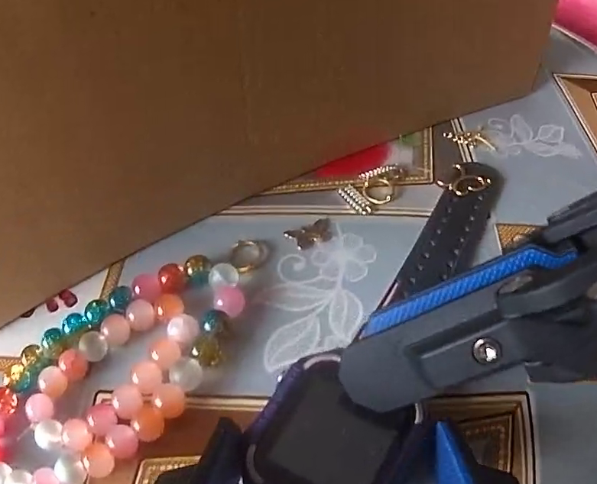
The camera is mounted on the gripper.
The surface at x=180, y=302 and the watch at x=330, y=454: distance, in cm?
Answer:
7.7 centimeters
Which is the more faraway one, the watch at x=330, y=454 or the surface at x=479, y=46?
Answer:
the surface at x=479, y=46
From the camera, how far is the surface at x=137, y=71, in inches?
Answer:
5.4 inches
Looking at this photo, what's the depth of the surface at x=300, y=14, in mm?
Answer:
154 millimeters
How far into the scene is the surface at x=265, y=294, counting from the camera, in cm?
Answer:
15.9 centimeters
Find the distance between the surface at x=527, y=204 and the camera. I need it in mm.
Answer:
181 millimeters
